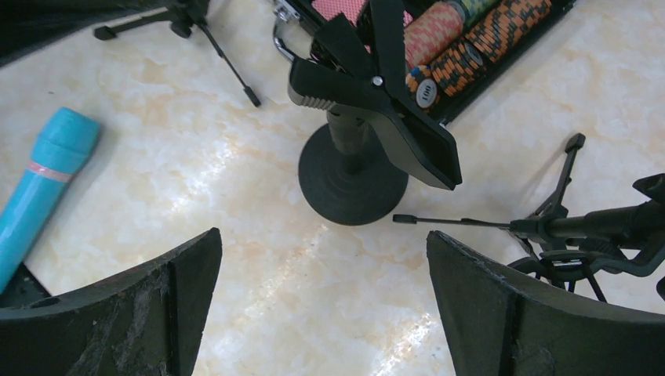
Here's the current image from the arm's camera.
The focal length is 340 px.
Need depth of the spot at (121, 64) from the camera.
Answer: Around 385 mm.
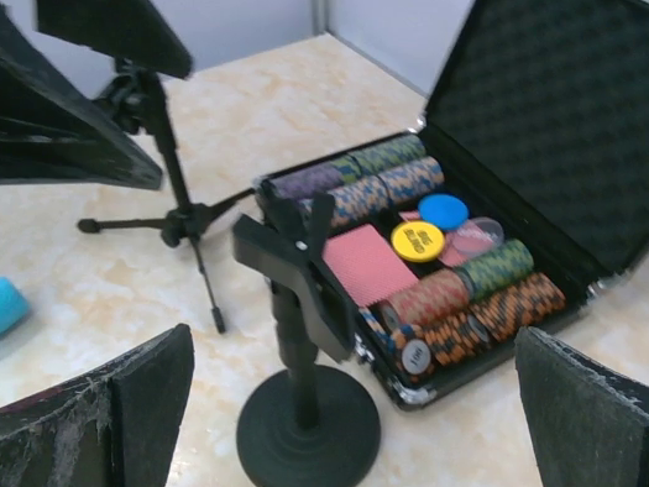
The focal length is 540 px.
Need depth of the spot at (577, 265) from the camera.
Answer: Around 470 mm.
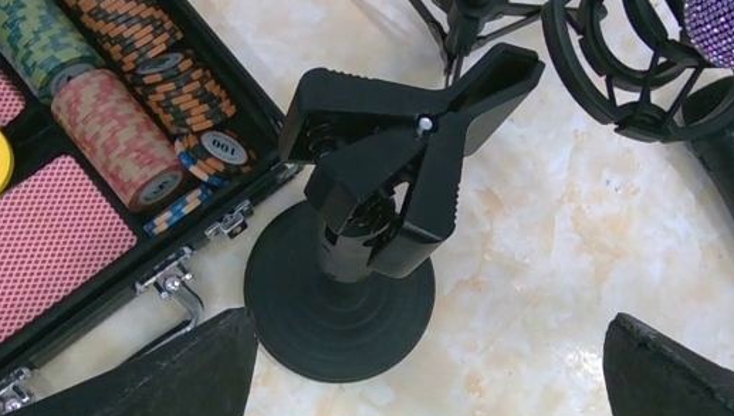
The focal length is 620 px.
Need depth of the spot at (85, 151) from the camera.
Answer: Around 335 mm.
